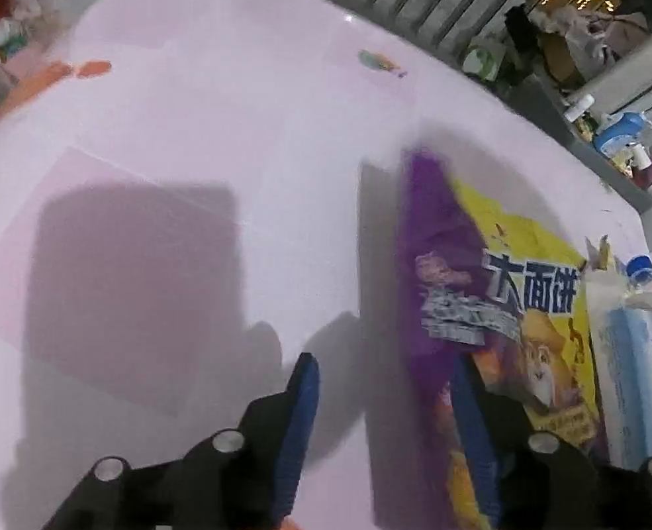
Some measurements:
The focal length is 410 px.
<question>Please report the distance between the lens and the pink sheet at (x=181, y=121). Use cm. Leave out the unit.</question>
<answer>19.6</answer>
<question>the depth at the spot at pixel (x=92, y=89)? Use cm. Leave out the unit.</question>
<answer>18.1</answer>
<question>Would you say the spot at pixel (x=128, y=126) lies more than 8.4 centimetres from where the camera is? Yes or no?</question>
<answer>yes</answer>
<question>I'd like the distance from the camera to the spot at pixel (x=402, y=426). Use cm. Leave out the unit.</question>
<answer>15.7</answer>
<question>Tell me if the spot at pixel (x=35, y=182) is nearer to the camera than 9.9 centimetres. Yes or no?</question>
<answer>no</answer>
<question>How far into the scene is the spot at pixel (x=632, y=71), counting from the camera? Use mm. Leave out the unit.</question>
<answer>992</answer>
